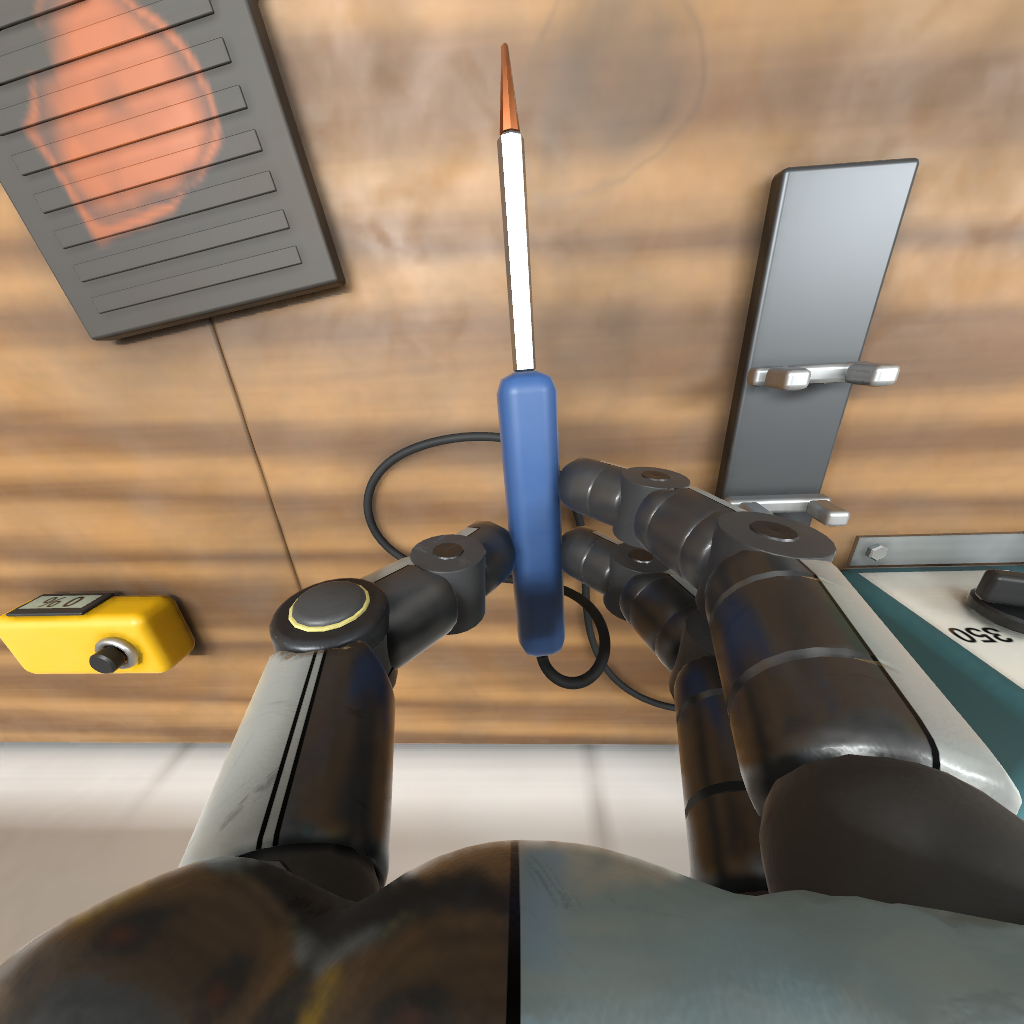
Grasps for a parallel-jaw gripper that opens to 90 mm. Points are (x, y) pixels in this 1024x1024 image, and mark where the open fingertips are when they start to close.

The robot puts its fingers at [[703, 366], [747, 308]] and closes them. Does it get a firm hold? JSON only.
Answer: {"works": false, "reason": "misses"}

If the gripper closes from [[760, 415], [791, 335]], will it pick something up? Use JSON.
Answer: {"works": true}

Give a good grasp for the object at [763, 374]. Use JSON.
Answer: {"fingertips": [[759, 406], [772, 342]]}

